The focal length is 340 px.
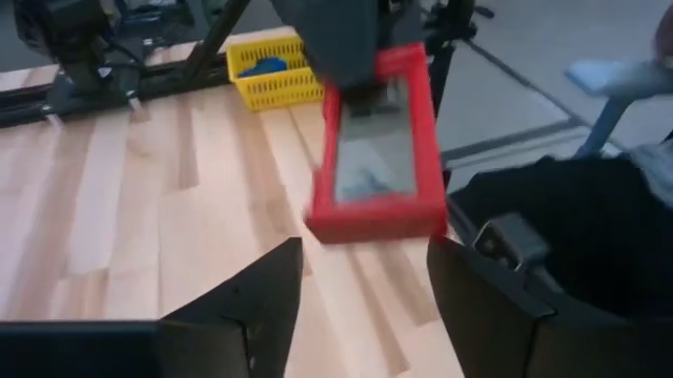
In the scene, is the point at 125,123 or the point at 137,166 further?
the point at 125,123

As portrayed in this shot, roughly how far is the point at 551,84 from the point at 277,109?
2.327 metres

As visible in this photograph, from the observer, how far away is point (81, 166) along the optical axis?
1.370 feet

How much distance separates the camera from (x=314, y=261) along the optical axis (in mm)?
315

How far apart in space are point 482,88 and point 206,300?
2.415 m

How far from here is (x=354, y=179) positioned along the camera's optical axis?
95mm

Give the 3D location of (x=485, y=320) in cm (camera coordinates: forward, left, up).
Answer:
(7.4, -3.2, -2.8)

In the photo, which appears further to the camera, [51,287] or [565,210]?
[565,210]

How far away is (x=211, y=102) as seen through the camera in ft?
1.676

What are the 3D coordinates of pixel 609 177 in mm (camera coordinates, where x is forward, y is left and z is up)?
(574, -461, 25)

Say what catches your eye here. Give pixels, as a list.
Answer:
- small yellow mesh basket (268, 68)

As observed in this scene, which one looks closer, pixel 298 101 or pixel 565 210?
pixel 298 101

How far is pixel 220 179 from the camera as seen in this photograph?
15.57 inches

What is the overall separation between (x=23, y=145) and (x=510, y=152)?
1.837m

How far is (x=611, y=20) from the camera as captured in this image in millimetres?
2889

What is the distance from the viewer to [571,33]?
107.96 inches

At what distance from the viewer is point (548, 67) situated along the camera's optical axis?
2.351 m

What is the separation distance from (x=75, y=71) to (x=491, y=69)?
97.02 inches
